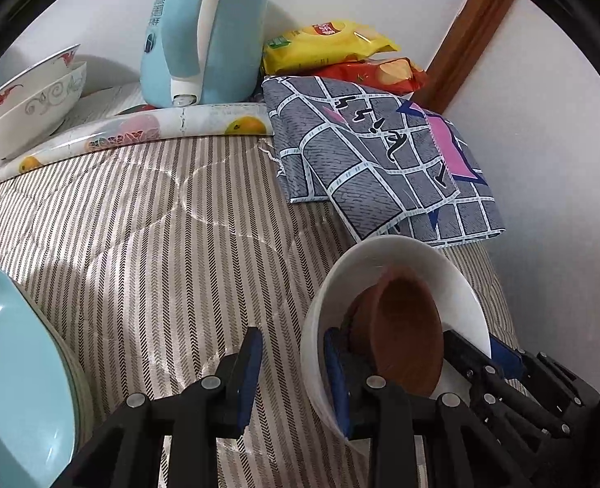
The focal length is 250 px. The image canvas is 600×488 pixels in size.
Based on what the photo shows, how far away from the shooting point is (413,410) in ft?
0.204

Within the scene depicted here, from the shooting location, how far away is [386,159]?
8.38 inches

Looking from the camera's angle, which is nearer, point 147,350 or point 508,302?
point 147,350

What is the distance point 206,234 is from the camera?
0.169 metres

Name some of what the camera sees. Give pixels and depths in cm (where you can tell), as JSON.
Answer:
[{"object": "white bowl", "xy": [359, 271], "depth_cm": 13.1}, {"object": "fruit-print mat", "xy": [140, 130], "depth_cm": 18.1}, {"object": "brown dish", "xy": [408, 333], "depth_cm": 12.1}, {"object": "folded grey checked cloth", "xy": [378, 157]}, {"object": "light blue kettle", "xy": [202, 46]}]

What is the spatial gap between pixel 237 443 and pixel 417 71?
41.0cm

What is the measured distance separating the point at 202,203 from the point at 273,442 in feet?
0.563

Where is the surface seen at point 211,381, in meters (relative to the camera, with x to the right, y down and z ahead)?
(-0.030, 0.045, 0.072)

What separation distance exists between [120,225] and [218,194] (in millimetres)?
81

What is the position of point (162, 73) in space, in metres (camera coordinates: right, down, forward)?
(-0.133, -0.175, 0.181)

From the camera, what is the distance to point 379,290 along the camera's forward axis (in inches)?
4.40

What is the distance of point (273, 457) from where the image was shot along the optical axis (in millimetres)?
105

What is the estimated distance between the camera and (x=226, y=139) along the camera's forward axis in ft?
0.744

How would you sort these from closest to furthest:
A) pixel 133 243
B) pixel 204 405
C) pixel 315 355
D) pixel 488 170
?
pixel 204 405 < pixel 315 355 < pixel 133 243 < pixel 488 170

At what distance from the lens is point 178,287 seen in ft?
0.473

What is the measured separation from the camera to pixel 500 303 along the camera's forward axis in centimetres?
22.9

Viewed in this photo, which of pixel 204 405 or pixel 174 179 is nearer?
pixel 204 405

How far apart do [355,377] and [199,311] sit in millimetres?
103
